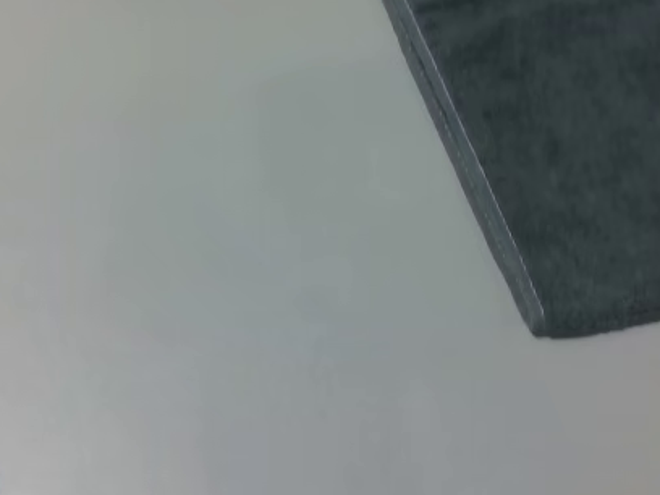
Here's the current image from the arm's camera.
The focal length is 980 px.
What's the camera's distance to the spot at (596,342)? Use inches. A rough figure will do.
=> ~15 inches
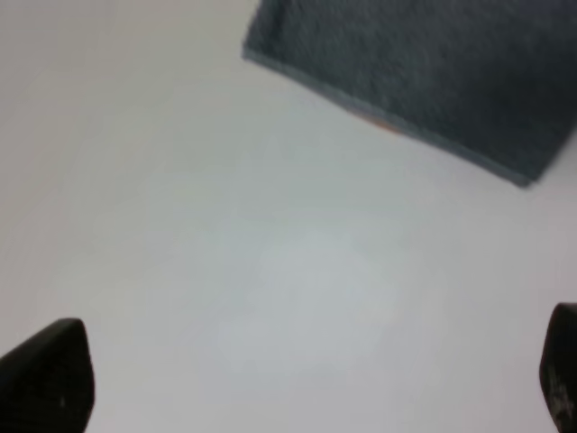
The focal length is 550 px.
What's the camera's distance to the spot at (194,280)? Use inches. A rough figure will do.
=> ~14 inches
